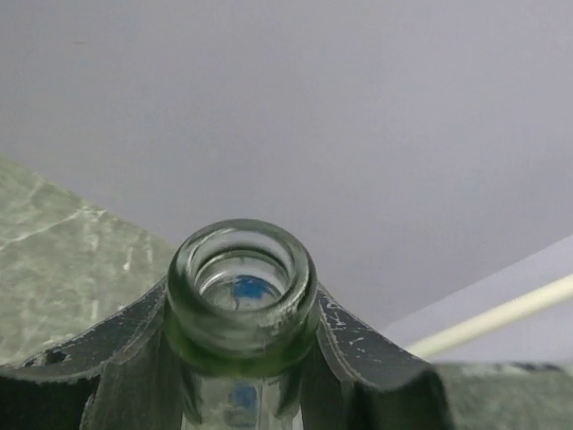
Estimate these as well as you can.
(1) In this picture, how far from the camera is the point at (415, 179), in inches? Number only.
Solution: 31
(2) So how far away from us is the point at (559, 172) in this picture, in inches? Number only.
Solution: 32
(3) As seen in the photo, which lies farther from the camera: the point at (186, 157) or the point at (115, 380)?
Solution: point at (186, 157)
